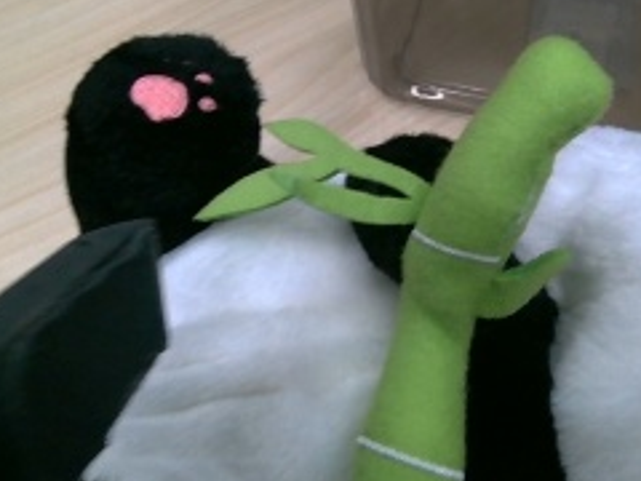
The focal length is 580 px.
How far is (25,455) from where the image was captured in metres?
0.064

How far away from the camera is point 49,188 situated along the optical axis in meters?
0.271

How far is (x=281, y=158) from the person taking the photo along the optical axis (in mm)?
265

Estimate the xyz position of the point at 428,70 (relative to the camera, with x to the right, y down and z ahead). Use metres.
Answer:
(0.049, -0.076, 0.254)

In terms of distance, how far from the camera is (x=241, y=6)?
0.316 m

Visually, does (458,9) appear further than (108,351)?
Yes

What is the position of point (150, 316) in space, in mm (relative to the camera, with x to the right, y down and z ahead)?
(-24, 11, 87)

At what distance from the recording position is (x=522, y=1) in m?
0.201

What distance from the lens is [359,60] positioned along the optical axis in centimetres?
28.8

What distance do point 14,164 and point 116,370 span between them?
23.7cm

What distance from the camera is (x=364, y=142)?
10.39 inches

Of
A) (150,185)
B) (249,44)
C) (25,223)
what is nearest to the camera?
(150,185)

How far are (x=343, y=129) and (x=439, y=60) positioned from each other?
5.4 cm

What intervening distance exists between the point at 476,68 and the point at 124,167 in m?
0.161

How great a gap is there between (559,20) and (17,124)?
0.252m

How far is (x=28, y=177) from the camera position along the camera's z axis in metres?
0.276

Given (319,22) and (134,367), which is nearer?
(134,367)
